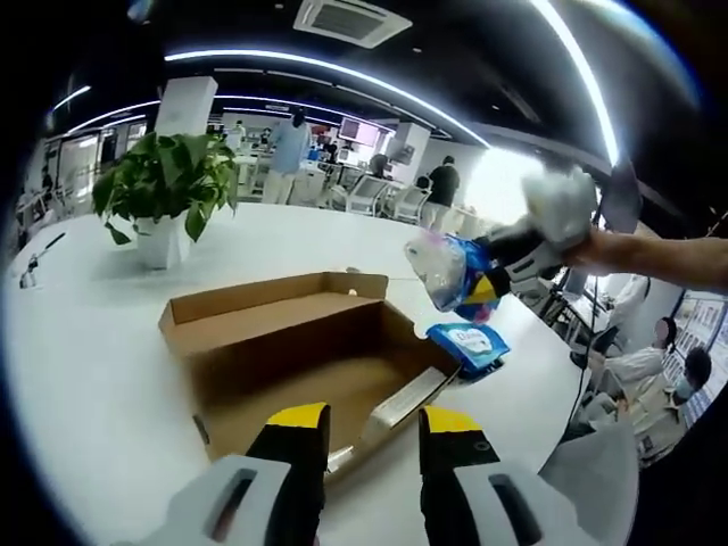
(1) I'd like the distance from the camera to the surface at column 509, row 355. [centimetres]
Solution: ~50.2 cm
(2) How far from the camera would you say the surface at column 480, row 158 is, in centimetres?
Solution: ~408.3 cm
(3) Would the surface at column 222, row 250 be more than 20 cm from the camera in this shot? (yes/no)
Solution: yes
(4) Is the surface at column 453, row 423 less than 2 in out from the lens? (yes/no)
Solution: no
